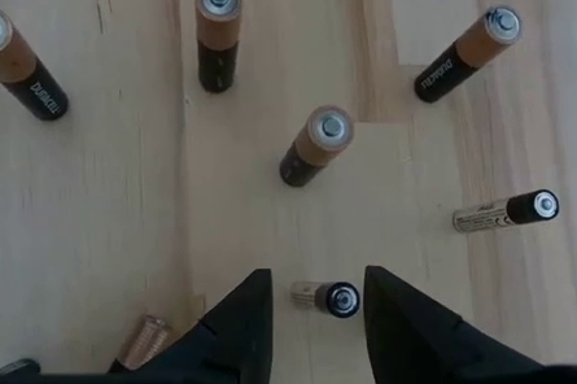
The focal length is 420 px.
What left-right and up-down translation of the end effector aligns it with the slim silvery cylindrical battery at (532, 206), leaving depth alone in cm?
right 7.4 centimeters; up 1.1 centimeters
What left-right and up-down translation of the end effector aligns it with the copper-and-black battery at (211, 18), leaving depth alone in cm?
left 2.7 centimeters; up 6.6 centimeters
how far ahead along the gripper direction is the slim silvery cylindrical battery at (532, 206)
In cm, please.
approximately 3.1 centimeters
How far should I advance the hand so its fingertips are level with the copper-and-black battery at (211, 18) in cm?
approximately 3.8 centimeters
